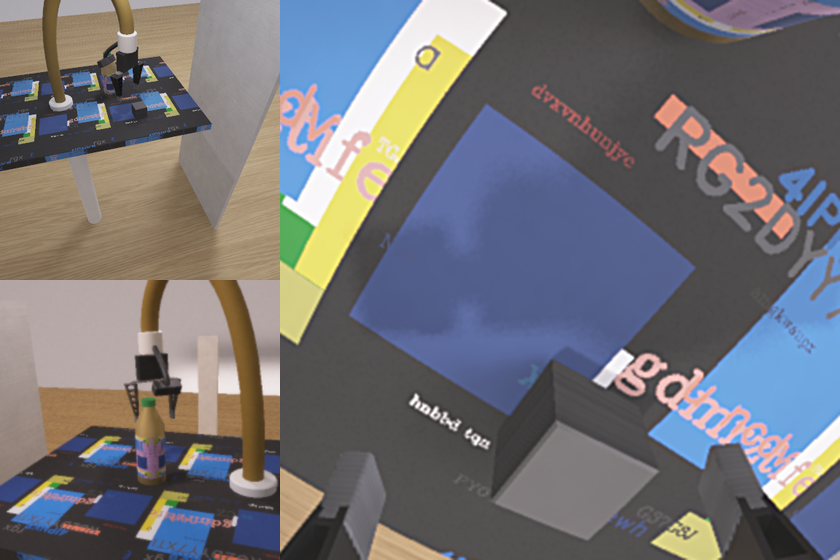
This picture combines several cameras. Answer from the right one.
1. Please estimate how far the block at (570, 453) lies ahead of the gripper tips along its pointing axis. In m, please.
Approx. 0.035 meters.
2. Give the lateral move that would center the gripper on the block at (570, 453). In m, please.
Right 0.010 meters.
